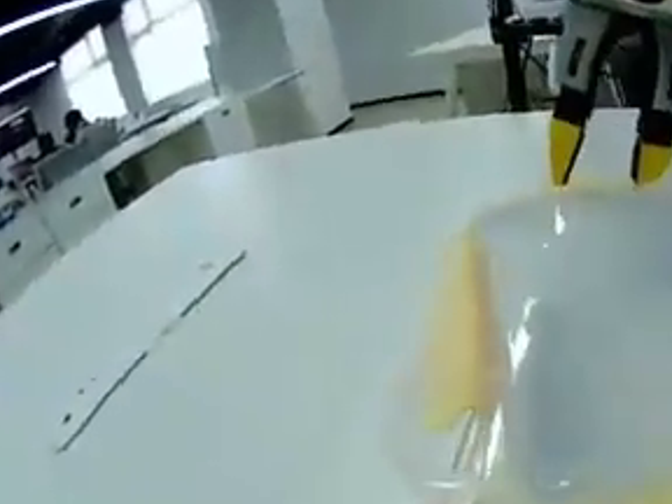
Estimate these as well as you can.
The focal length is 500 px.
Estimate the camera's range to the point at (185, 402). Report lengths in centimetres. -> about 34.4 centimetres
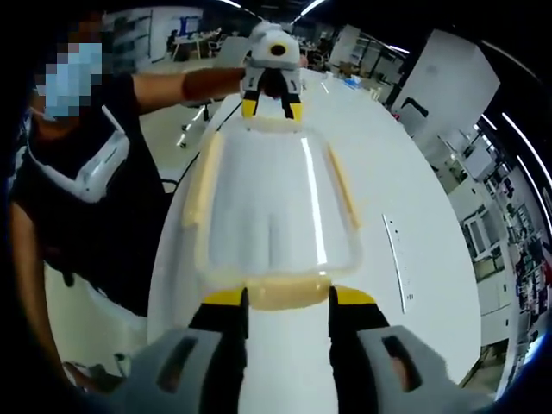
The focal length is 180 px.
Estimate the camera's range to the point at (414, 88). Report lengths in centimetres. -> about 196.6 centimetres
